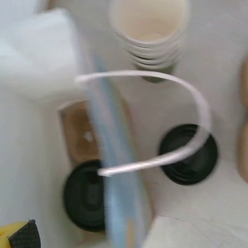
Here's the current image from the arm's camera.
Am I, at my fingertips, closer than 7.8 inches to the brown insert at <76, 132>? (yes/no)
no
